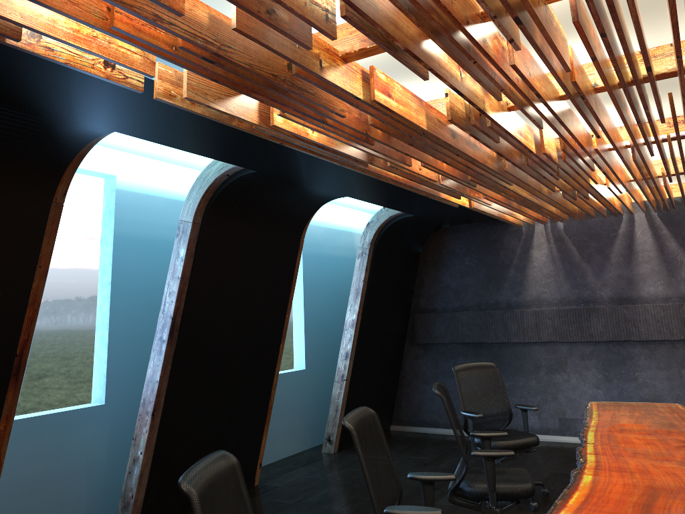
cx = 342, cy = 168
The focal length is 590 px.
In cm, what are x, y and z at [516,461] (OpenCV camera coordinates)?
(207, 347, 696)

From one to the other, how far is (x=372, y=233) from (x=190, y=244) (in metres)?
3.30

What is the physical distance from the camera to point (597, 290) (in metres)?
7.97

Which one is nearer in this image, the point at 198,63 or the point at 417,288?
the point at 198,63

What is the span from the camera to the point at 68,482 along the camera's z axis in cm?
516

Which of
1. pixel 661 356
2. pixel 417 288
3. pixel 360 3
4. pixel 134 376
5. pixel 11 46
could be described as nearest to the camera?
pixel 360 3

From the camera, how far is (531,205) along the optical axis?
6792 mm

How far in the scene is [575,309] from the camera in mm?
8051

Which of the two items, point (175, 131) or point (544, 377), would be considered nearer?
point (175, 131)

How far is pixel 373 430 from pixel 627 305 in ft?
18.1

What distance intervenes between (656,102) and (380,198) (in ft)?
11.6

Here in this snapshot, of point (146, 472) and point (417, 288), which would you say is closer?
point (146, 472)

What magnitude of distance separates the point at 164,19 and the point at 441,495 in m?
5.45

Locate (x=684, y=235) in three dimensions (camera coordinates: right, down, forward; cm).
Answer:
(441, 86, 756)

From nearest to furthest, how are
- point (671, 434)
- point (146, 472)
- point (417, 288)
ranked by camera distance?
1. point (671, 434)
2. point (146, 472)
3. point (417, 288)

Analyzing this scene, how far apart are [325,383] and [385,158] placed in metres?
5.37

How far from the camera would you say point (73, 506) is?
5.16m

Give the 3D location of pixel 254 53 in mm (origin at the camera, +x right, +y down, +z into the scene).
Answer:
(-417, -549, 2783)

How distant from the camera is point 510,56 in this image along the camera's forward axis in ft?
9.32

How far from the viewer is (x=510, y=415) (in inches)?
237

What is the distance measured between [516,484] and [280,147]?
2.93 meters

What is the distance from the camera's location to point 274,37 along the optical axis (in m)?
2.58

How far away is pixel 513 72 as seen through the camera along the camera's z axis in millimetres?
3060
